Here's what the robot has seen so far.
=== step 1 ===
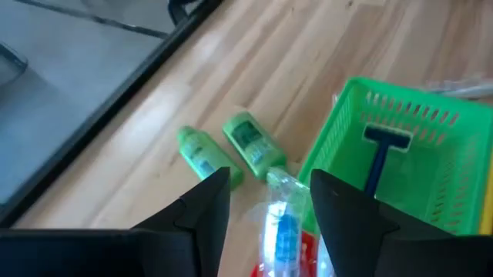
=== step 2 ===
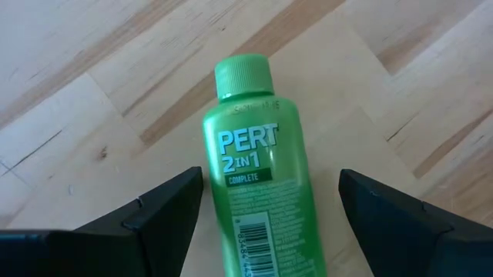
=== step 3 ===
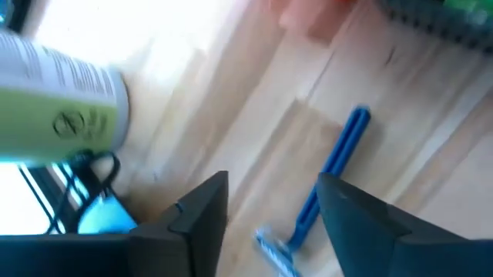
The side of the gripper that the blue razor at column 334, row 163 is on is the right.
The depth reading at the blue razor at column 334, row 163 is 7 in.
